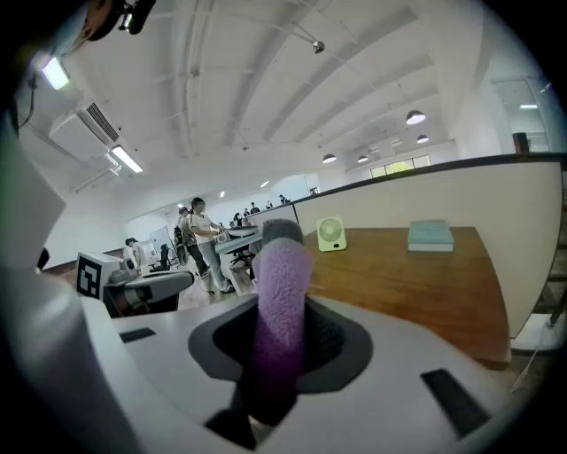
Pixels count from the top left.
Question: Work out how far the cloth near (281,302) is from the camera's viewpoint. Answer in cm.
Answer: I'd estimate 7.7 centimeters.

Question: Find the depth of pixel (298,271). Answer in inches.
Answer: Looks like 3.7 inches.

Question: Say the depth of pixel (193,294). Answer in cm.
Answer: Around 220.6 centimeters.

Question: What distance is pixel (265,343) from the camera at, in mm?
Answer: About 69 millimeters from the camera.

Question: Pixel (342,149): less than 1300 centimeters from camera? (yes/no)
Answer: yes

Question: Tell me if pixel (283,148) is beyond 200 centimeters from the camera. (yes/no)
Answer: yes

